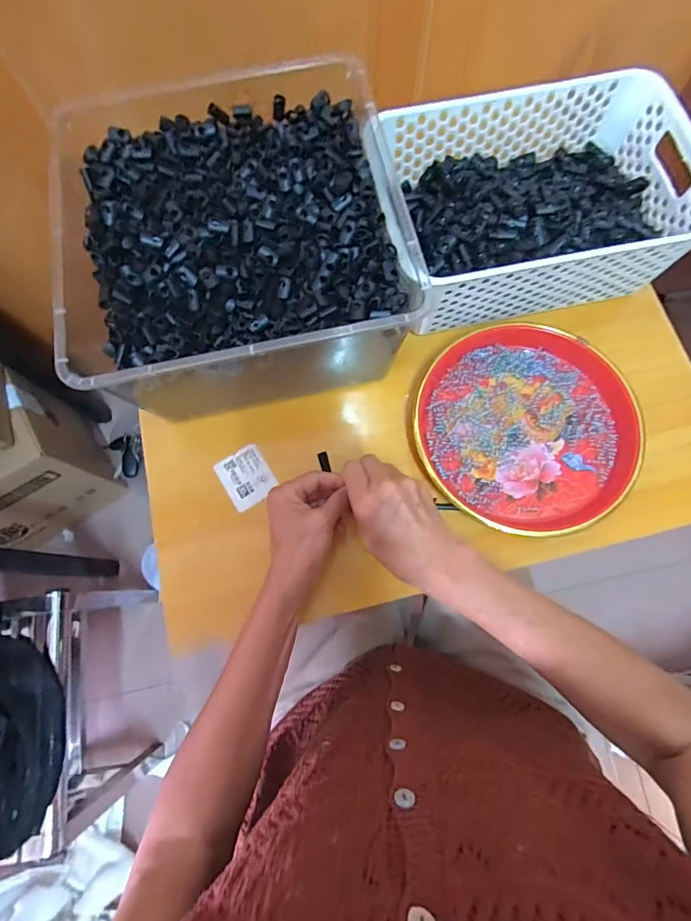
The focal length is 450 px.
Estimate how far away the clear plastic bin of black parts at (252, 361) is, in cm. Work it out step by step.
Edges: (54, 283), (429, 283)
True span ≈ 36.8 cm
Apparent span = 429 - 54 = 375 px
Depth = focal length * true span / apparent span = 450 * 36.8 / 375 = 44.2 cm
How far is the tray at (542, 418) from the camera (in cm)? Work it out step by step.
Edges: (412, 426), (643, 426)
True span ≈ 23.5 cm
Apparent span = 643 - 412 = 231 px
Depth = focal length * true span / apparent span = 450 * 23.5 / 231 = 45.8 cm
